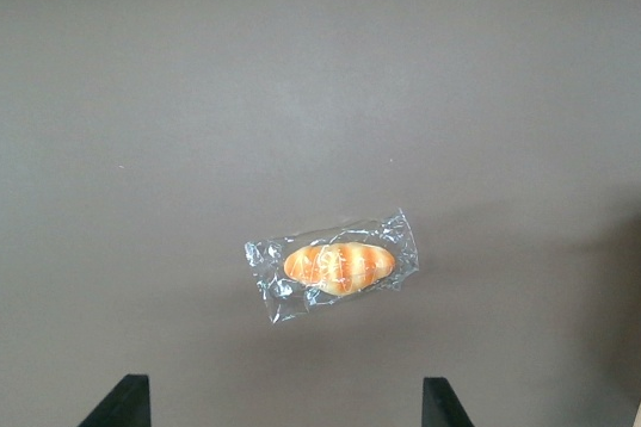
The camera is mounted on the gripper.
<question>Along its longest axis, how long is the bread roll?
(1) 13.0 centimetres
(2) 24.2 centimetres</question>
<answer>1</answer>
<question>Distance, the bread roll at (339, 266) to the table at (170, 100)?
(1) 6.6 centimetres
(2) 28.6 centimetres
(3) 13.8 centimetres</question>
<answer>2</answer>
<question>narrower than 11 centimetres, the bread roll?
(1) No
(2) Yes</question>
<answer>2</answer>
